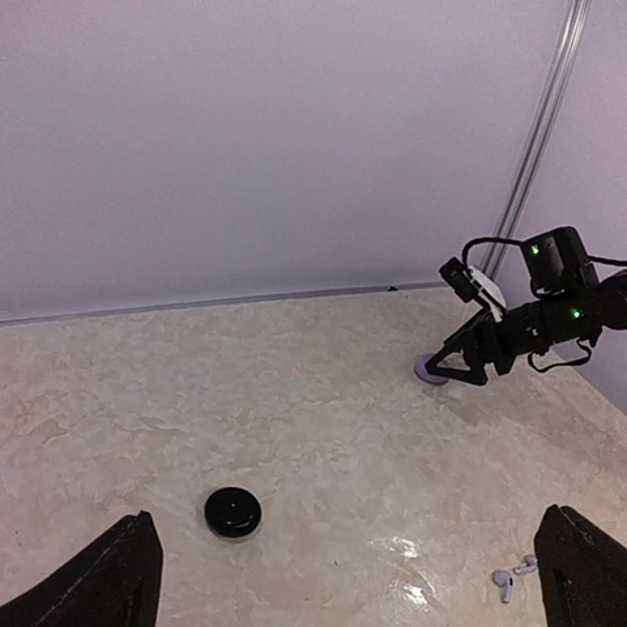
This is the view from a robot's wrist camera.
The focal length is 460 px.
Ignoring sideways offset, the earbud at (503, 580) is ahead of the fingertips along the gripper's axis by 6.1 in.
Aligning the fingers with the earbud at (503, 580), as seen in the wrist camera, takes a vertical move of 11.8 in down.
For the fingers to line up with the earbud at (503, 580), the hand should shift 6.0 in right.
